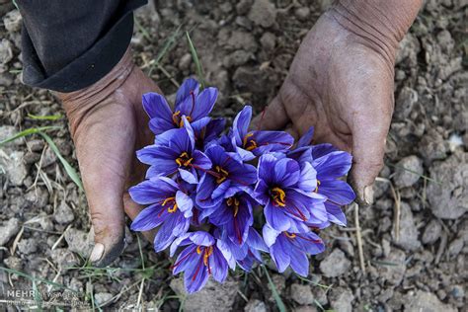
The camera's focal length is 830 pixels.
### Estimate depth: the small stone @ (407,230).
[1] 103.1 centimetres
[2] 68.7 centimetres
2

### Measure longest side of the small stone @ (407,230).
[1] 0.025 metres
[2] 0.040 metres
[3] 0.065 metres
2

